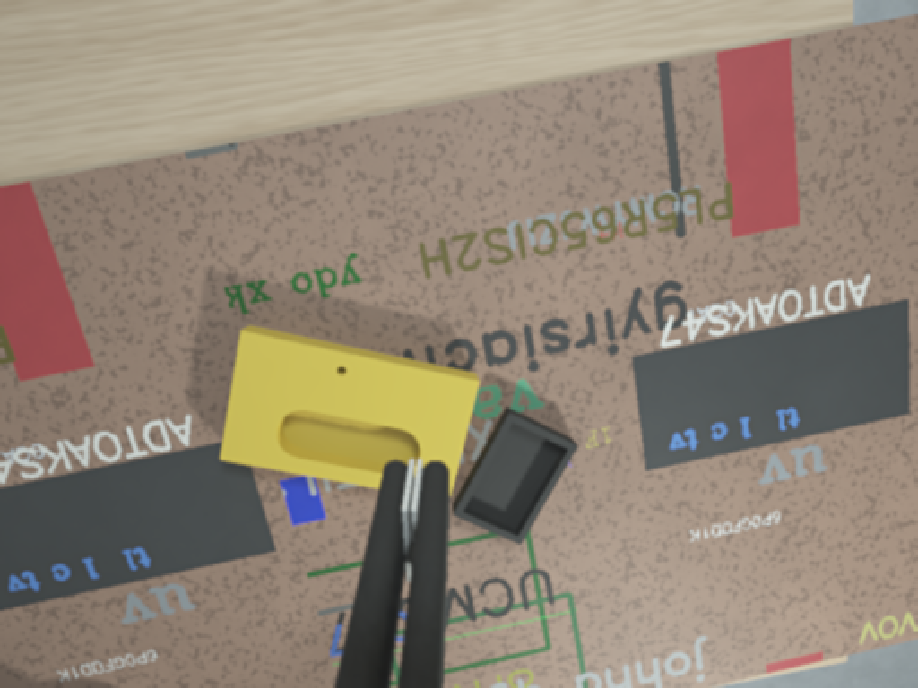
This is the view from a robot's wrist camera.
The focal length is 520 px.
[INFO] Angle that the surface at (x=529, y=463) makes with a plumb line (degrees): 90
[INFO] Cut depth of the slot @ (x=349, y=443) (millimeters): 13
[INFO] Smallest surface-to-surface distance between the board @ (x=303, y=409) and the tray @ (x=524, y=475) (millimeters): 7
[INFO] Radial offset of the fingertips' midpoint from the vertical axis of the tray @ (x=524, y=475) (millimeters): 97
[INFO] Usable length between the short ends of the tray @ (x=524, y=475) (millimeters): 60
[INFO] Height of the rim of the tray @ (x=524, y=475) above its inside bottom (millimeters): 8
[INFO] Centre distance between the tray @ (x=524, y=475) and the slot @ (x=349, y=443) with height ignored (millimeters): 96
